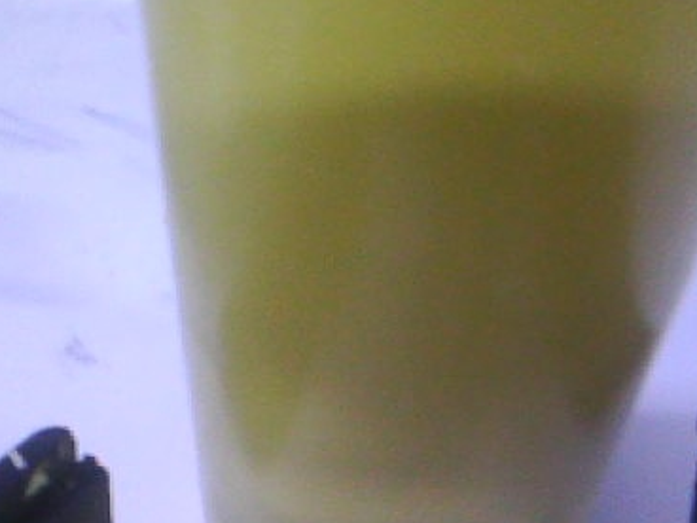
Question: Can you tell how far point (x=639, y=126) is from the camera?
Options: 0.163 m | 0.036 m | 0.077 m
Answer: 0.077 m

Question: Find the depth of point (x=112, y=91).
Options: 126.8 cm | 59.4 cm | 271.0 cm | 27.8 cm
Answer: 27.8 cm

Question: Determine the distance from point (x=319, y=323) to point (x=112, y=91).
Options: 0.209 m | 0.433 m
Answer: 0.209 m

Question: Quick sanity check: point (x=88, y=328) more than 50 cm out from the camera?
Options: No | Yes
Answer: No

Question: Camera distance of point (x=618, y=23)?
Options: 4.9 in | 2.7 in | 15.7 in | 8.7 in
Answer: 2.7 in

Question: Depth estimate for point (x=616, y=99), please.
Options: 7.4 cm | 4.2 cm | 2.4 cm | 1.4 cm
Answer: 7.4 cm

